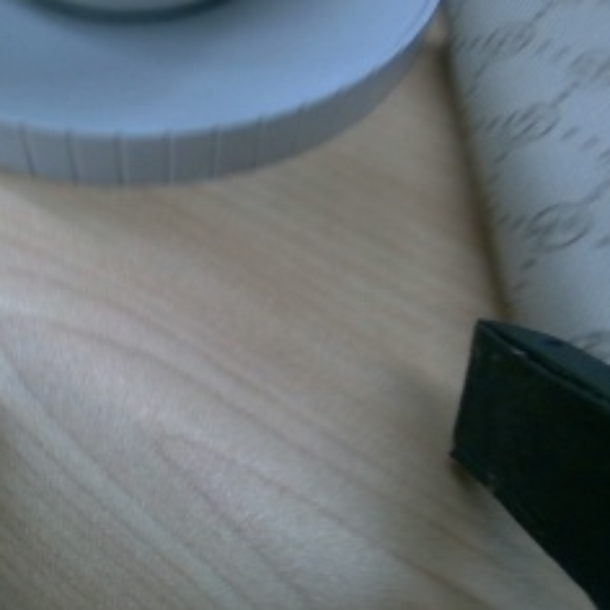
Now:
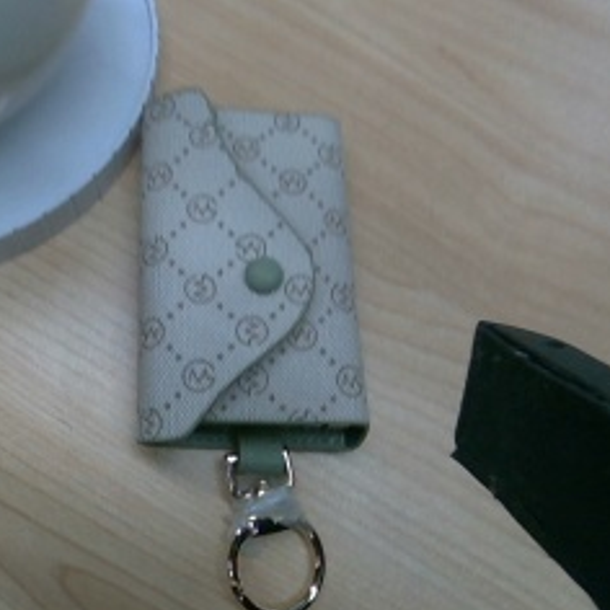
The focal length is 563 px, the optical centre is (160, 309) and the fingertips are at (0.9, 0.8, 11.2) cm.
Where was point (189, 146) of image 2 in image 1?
[550, 3]
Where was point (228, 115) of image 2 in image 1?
out of view
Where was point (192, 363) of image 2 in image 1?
out of view
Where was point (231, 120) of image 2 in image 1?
out of view
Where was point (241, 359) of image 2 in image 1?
out of view
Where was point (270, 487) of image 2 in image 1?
out of view
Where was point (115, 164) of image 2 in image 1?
[402, 58]
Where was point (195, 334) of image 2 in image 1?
out of view
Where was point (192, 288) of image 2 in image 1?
out of view
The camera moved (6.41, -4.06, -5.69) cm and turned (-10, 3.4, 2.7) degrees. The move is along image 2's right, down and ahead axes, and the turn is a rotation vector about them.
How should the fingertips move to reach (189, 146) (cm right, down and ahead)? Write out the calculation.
Same point in image 1: (550, 3)
Lens distortion: small
Without the rotation = (550, 3) rotated by (10, -3.4, -2.7) degrees = (528, -143)
Shift in x = 528 - 189 = 339 px
Pixels from centre = 528 - 160 = 368 px
Depth = (focal length * move right - pixels from centre * move ahead) / shift = (563 * 6.41 - 368 * (-5.69)) / 339 = (3608.83 - (-2093.92)) / 339 = 5702.75 / 339 = 16.8 cm
Right of the camera = (x - centre x) * depth / focal length = (189 - 160) * 16.8 / 563 = 0.9 cm
Down from the camera = (y - centre y) * depth / focal length = (146 - 309) * 16.8 / 563 = -4.9 cm
Offset = (right, down, depth) - fingertips = (0.9, -4.9, 16.8) - (0.9, 0.8, 11.2) = (0.0, -5.7, 5.6) cm
If I closed now, would that point be between the fingertips? no
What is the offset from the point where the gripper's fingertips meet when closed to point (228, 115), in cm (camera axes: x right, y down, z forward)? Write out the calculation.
Same point in image 1: out of view, so can't triangulate
Depth: about 18.1 cm
Right of the camera = (x - centre x) * depth / focal length = (228 - 160) * 18.1 / 563 = 2.2 cm
Down from the camera = (y - centre y) * depth / focal length = (115 - 309) * 18.1 / 563 = -6.2 cm
Offset = (right, down, depth) - fingertips = (2.2, -6.2, 18.1) - (0.9, 0.8, 11.2) = (1.3, -7.0, 6.9) cm
If I closed now, would that point be between the fingertips? no
